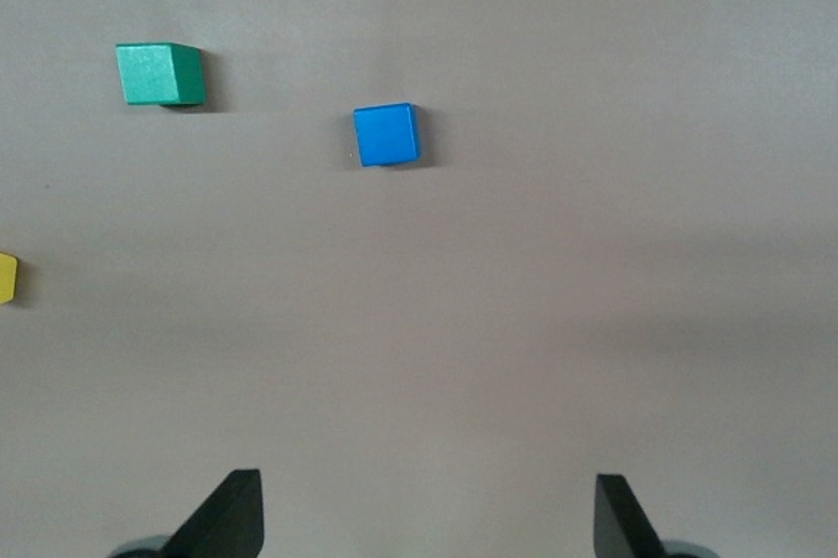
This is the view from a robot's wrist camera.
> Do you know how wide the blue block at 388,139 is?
To fit around the blue block at 388,139, the fingers should spread 5.2 cm.
